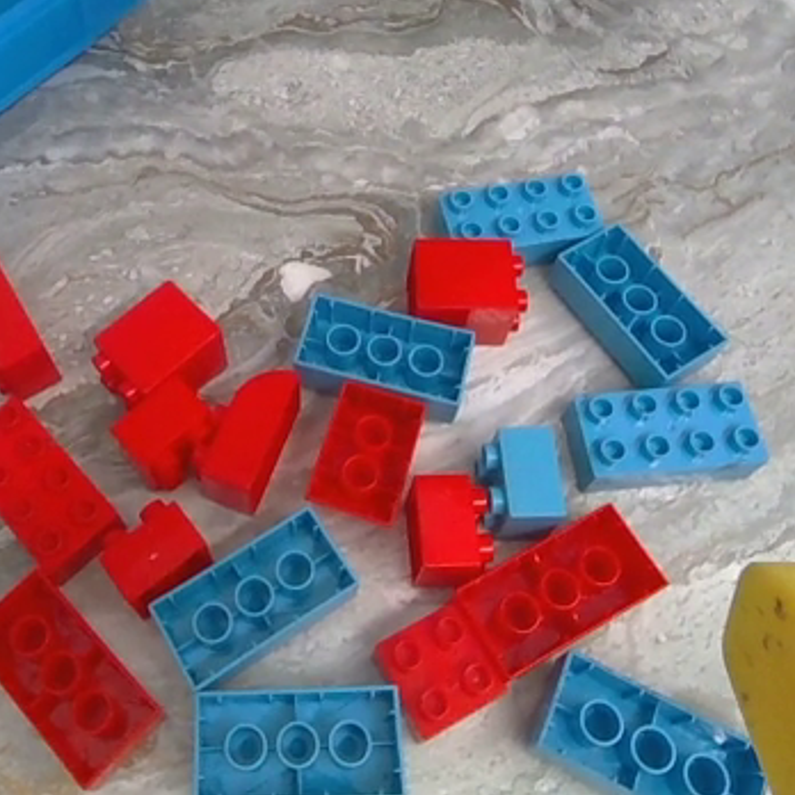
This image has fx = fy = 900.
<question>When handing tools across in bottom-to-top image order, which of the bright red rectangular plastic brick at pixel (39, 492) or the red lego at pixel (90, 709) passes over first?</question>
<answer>The red lego</answer>
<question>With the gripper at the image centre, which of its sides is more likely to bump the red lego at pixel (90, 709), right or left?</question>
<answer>Left</answer>
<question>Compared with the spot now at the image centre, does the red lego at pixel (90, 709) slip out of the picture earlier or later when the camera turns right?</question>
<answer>Earlier</answer>
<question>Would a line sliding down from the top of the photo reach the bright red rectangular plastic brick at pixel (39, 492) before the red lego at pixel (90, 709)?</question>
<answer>Yes</answer>
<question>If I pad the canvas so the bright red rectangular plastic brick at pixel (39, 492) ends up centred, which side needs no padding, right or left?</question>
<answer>Right</answer>
